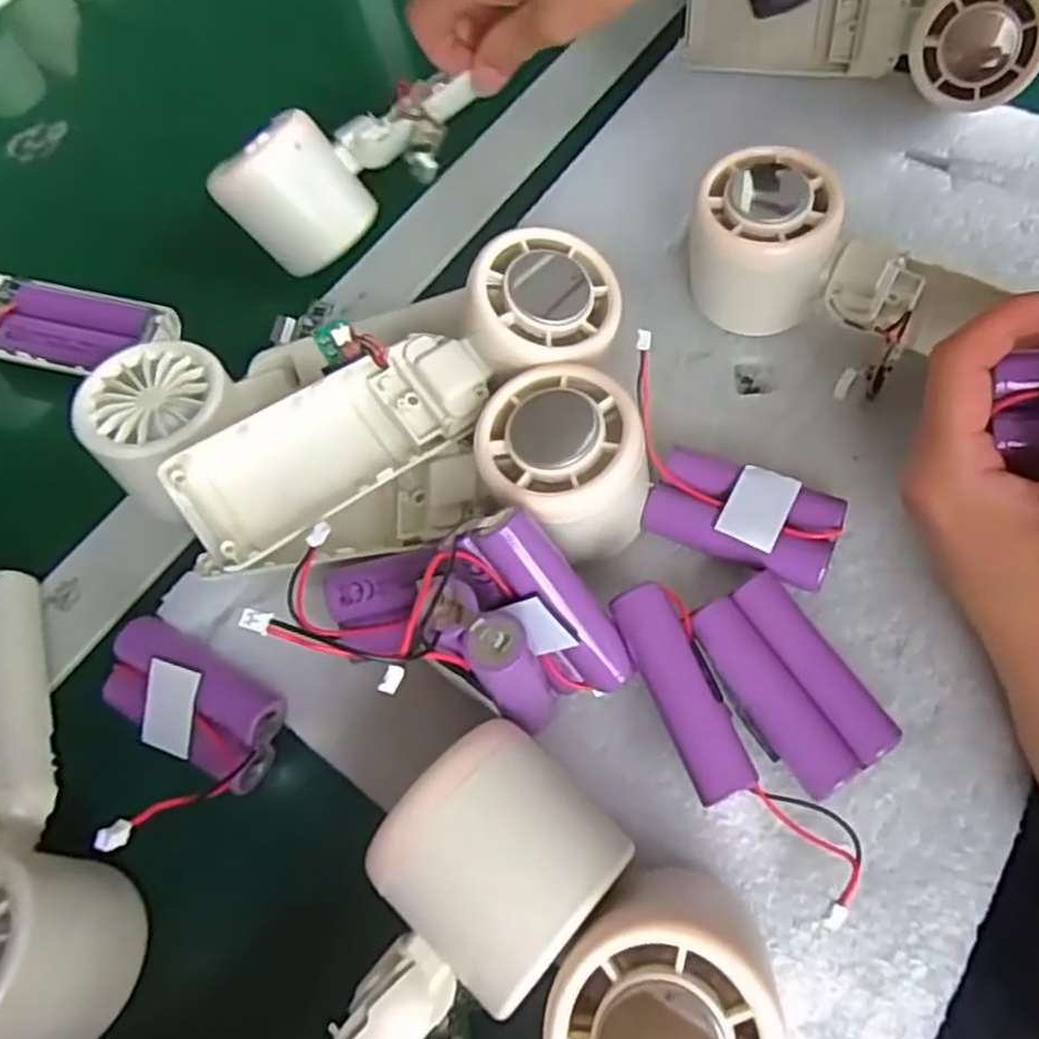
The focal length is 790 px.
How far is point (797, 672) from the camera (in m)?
0.24
